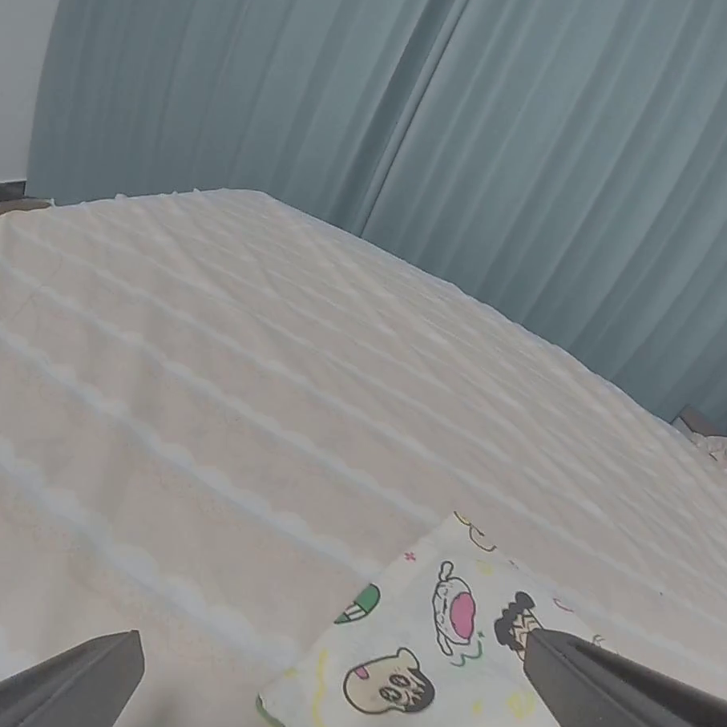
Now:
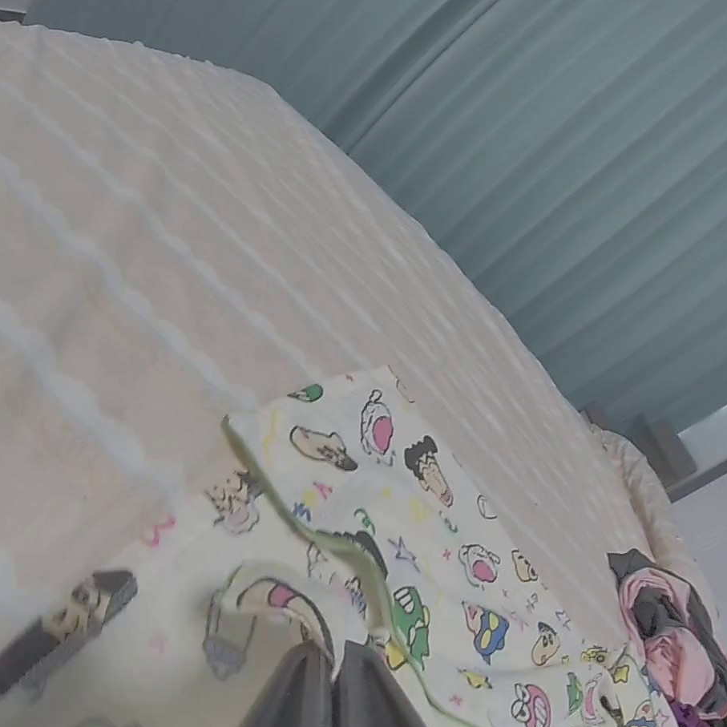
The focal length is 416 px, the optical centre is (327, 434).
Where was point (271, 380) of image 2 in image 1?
[312, 607]
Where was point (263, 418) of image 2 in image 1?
[307, 676]
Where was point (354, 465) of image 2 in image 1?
[431, 692]
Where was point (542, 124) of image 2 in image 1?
[541, 139]
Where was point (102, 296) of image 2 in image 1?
[95, 570]
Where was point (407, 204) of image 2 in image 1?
[435, 265]
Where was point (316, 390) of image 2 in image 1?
[371, 595]
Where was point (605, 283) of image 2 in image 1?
[660, 279]
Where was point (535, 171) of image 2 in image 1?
[551, 189]
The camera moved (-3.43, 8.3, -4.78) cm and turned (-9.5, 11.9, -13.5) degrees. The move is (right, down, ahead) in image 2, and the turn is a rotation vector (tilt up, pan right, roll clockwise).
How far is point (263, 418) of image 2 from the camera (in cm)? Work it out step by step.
In image 1: (307, 676)
Lens distortion: too large to triangulate
Depth by eye ≈ 23.8 cm
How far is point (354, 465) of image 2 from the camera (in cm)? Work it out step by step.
In image 1: (431, 692)
Lens distortion: too large to triangulate
Depth by eye ≈ 26.5 cm
